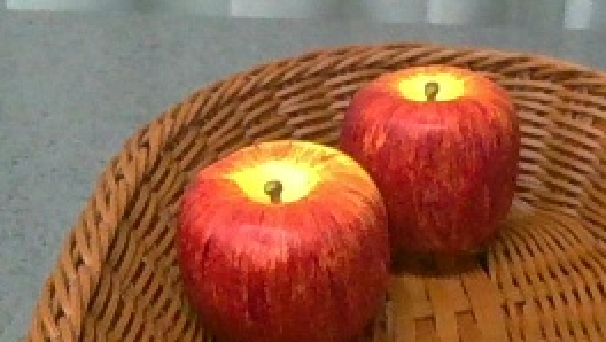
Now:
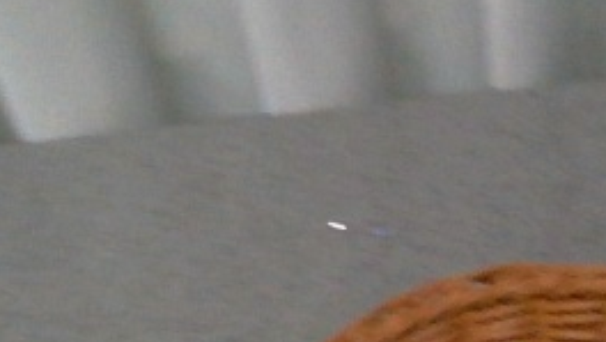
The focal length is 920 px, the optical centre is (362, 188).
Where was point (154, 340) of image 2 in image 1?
[102, 123]
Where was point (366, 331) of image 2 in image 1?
[295, 60]
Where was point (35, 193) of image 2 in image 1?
[11, 36]
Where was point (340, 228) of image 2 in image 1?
hidden
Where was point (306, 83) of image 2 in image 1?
out of view
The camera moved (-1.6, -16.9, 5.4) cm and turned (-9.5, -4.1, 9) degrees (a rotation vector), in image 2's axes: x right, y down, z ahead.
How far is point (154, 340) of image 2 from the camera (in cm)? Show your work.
Same point in image 1: (102, 123)
Lens distortion: small
Without the rotation = (102, 123) rotated by (9.5, 4.1, -9) degrees = (148, 7)
Shift in y = 7 - 340 = -333 px
Pixels from centre = 7 - 188 = -181 px
Depth = (focal length · move down - pixels from centre · move ahead) / shift = (920 · (-16.9) - (-181) · 5.4) / (-333) = (-15548 - (-977.4)) / (-333) = -14570.6 / (-333) = 43.8 cm
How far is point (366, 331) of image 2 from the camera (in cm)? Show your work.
Same point in image 1: (295, 60)
Lens distortion: small
Without the rotation = (295, 60) rotated by (9.5, 4.1, -9) degrees = (327, -92)
Shift in y = -92 - 331 = -423 px
Pixels from centre = -92 - 188 = -280 px
Depth = (focal length · move down - pixels from centre · move ahead) / shift = (920 · (-16.9) - (-280) · 5.4) / (-423) = (-15548 - (-1512)) / (-423) = -14036 / (-423) = 33.2 cm
